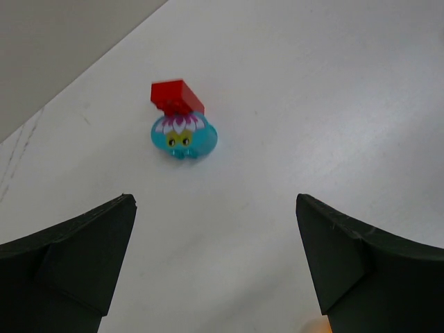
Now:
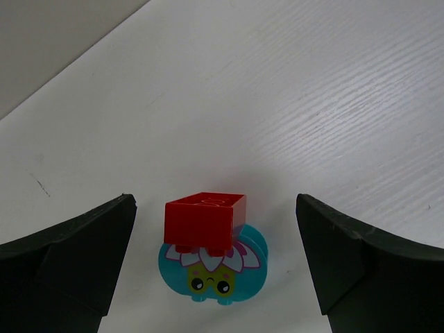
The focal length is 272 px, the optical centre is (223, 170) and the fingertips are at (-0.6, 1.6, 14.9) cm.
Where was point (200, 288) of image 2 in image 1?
[173, 145]
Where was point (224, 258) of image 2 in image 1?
[186, 126]
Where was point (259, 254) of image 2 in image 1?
[205, 121]
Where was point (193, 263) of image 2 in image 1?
[169, 131]
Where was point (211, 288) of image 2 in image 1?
[179, 142]
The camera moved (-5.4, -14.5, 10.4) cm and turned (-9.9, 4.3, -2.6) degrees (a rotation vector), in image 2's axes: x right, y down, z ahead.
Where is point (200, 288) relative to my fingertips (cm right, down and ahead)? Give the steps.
Match in image 1: (173, 145)
Lens distortion: small
With the camera's turn undone = (173, 145) rotated by (9.9, -4.3, 2.6) degrees = (152, 93)
Shift in y = 93 - 288 = -195 px
Pixels from centre = 93 - 170 = -77 px
Depth = (focal length · move down - pixels from centre · move ahead) / shift = (272 · (-14.5) - (-77) · 10.4) / (-195) = (-3944 - (-800.8)) / (-195) = -3143.2 / (-195) = 16.1 cm
Right of the camera = (x - centre x) · depth / focal length = (200 - 223) · 16.1 / 272 = -1.4 cm
Down from the camera = (y - centre y) · depth / focal length = (288 - 170) · 16.1 / 272 = 7.0 cm
Offset = (right, down, depth) - fingertips = (-1.4, 7.0, 16.1) - (-0.6, 1.6, 14.9) = (-0.8, 5.4, 1.2) cm
Is that point where the fingertips would close? no
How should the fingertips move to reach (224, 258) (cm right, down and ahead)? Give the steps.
Match in image 1: (186, 126)
Lens distortion: small
With the camera's turn undone = (186, 126) rotated by (9.9, -4.3, 2.6) degrees = (166, 73)
Shift in y = 73 - 258 = -185 px
Pixels from centre = 73 - 170 = -97 px
Depth = (focal length · move down - pixels from centre · move ahead) / shift = (272 · (-14.5) - (-97) · 10.4) / (-185) = (-3944 - (-1008.8)) / (-185) = -2935.2 / (-185) = 15.9 cm
Right of the camera = (x - centre x) · depth / focal length = (224 - 223) · 15.9 / 272 = 0.1 cm
Down from the camera = (y - centre y) · depth / focal length = (258 - 170) · 15.9 / 272 = 5.1 cm
Offset = (right, down, depth) - fingertips = (0.1, 5.1, 15.9) - (-0.6, 1.6, 14.9) = (0.7, 3.5, 1.0) cm
Is that point where the fingertips would close? no
